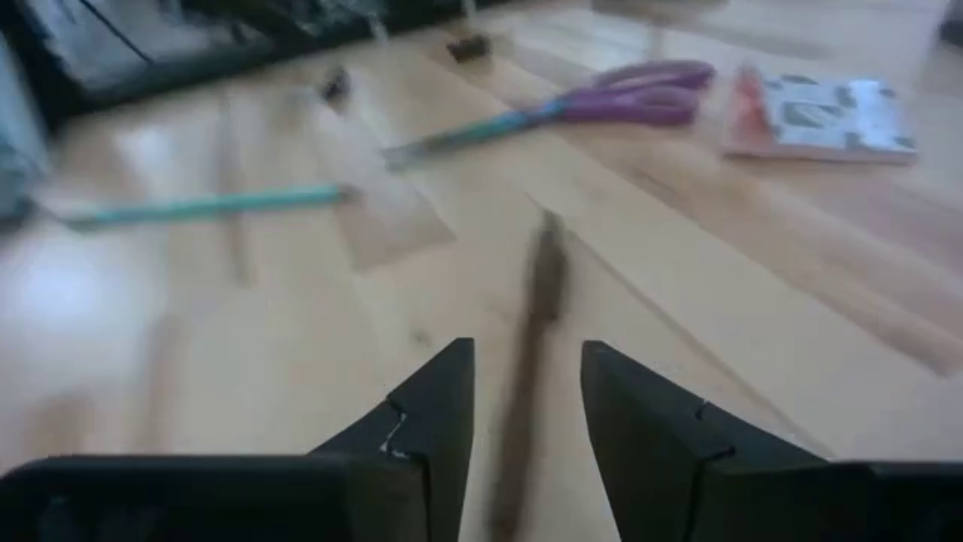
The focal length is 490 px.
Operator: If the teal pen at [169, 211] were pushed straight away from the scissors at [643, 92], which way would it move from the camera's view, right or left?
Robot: left
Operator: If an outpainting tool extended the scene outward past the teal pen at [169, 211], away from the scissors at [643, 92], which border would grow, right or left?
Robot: left
